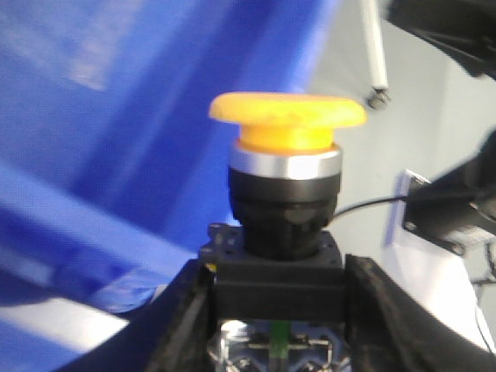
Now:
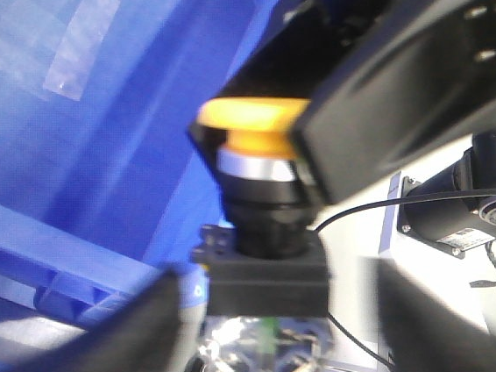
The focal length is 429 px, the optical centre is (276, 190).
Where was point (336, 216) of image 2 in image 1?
[343, 212]
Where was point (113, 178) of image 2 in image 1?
[131, 167]
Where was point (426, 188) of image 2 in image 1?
[432, 187]
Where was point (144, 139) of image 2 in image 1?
[161, 131]
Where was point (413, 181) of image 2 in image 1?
[419, 180]
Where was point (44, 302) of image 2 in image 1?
[62, 279]
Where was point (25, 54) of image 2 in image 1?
[53, 45]
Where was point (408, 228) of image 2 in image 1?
[413, 226]
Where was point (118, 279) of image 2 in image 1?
[136, 255]
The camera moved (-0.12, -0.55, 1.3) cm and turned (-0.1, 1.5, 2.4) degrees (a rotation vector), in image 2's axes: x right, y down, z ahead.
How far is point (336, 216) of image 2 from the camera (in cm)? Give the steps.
Match in image 1: (343, 212)
Lens distortion: small
With the camera's turn undone = (343, 212) rotated by (0.1, -1.5, -2.4) degrees = (332, 209)
Parallax in y = 209 - 216 = -7 px, too small to triangulate
Depth by eye ≈ 50.5 cm
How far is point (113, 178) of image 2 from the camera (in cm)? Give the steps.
Match in image 1: (131, 167)
Lens distortion: small
With the camera's turn undone = (131, 167) rotated by (0.1, -1.5, -2.4) degrees = (117, 172)
Parallax in y = 172 - 178 = -6 px, too small to triangulate
Depth by eye ≈ 37.1 cm
